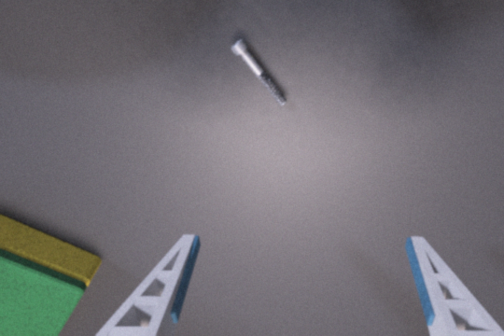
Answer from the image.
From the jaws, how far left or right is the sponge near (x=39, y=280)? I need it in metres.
Left: 0.130 metres

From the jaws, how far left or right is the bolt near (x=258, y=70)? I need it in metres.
Left: 0.019 metres

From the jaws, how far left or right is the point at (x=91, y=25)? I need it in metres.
Left: 0.084 metres

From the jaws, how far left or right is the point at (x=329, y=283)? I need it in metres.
Right: 0.016 metres

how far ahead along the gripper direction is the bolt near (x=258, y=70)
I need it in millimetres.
60 millimetres

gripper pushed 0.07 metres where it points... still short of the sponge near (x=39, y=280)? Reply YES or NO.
NO

